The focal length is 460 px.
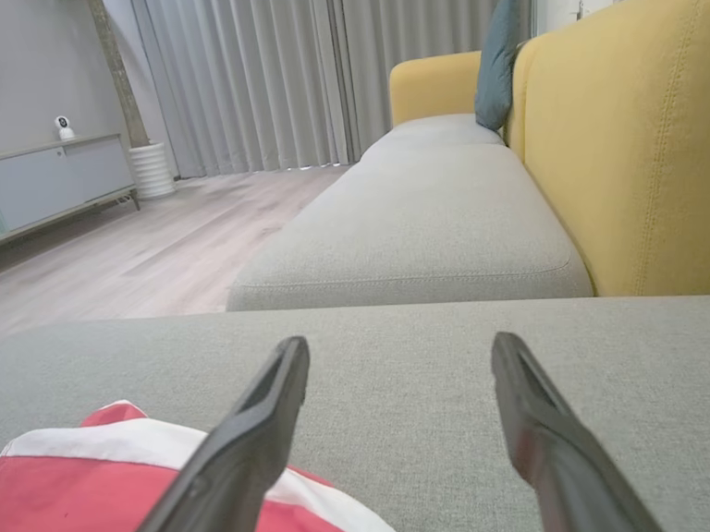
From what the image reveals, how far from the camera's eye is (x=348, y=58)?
3.655 m

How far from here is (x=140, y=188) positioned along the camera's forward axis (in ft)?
11.238

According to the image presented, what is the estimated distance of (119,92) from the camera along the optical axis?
3.384 metres

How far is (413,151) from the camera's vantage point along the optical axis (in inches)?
60.29

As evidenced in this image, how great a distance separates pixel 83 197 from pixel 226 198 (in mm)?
809

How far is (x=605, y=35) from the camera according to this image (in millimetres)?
662

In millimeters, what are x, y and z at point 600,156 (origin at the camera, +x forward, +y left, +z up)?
(620, -341, 153)

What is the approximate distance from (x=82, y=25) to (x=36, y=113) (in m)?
0.790

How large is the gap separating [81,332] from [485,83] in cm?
166.6

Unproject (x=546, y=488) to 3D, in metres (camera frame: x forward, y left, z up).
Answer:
(0.068, -0.031, -0.036)

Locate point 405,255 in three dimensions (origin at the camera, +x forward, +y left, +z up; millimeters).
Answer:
(675, -75, 15)

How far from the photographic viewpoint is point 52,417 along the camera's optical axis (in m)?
0.368

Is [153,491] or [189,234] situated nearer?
[153,491]

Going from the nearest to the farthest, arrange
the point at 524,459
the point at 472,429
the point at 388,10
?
1. the point at 524,459
2. the point at 472,429
3. the point at 388,10

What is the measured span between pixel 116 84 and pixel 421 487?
12.487 ft

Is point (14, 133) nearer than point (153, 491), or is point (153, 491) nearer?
point (153, 491)

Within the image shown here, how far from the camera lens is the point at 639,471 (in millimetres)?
221

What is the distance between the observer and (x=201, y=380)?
0.379 metres

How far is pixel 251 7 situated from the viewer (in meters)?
3.652

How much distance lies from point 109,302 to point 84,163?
147.7 centimetres

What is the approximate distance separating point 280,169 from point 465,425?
13.018 ft

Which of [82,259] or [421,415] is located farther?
[82,259]

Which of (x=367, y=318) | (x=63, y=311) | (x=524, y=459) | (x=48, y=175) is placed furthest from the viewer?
(x=48, y=175)
